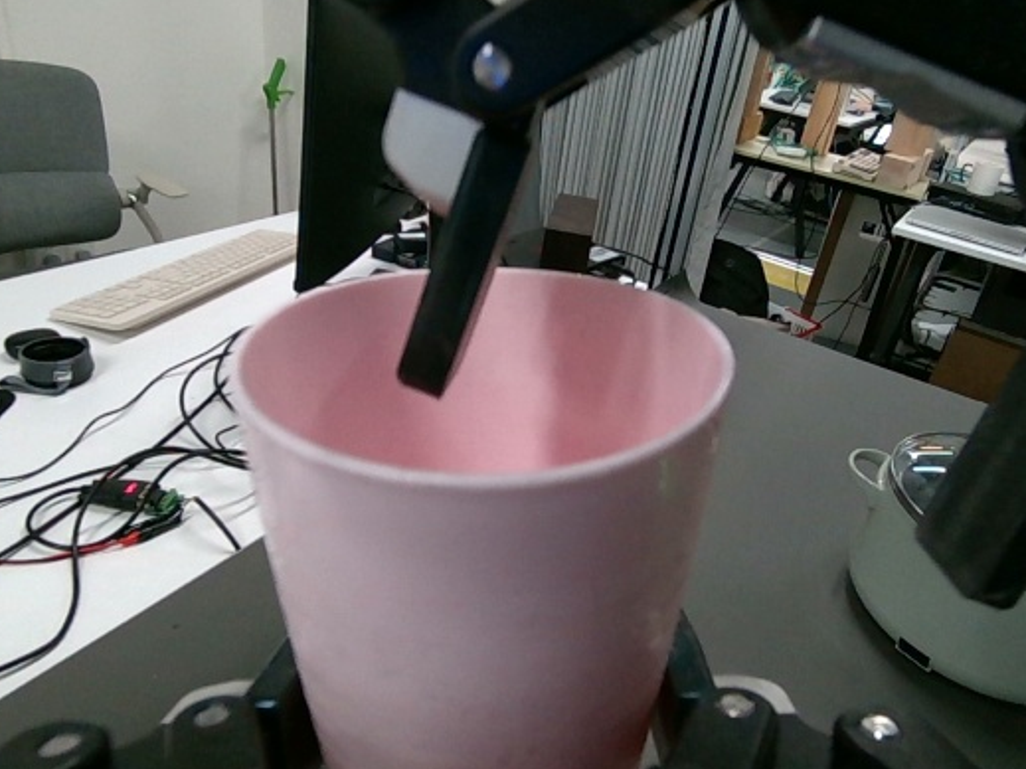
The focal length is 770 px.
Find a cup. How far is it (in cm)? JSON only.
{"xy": [481, 546], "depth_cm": 8.0}
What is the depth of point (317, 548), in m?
0.088
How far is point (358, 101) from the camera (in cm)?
85.9
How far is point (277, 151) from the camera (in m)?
2.519
